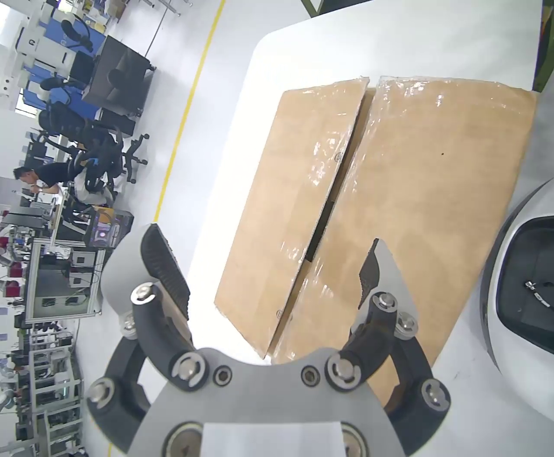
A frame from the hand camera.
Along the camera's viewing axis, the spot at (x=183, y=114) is 6.9 feet out.
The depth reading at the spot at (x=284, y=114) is 0.9 feet.
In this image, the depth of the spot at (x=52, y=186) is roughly 8.2 feet.
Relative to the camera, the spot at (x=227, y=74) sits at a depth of 5.6 feet.
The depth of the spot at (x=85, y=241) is 7.5 feet.
